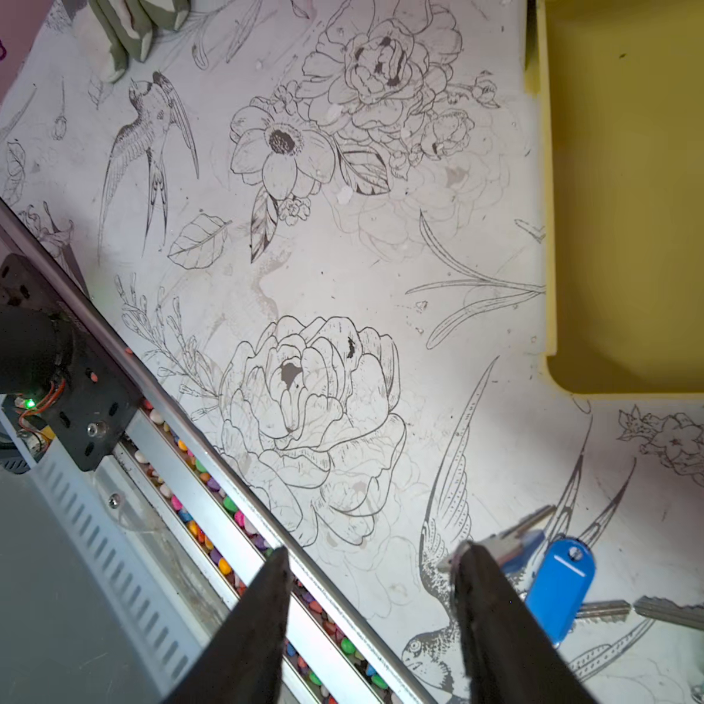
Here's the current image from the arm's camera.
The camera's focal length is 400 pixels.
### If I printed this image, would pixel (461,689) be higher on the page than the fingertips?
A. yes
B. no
B

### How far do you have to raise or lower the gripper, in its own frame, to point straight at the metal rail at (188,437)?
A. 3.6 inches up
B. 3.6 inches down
B

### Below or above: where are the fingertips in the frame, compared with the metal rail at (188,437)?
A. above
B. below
B

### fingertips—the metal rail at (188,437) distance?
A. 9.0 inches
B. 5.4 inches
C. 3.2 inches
A

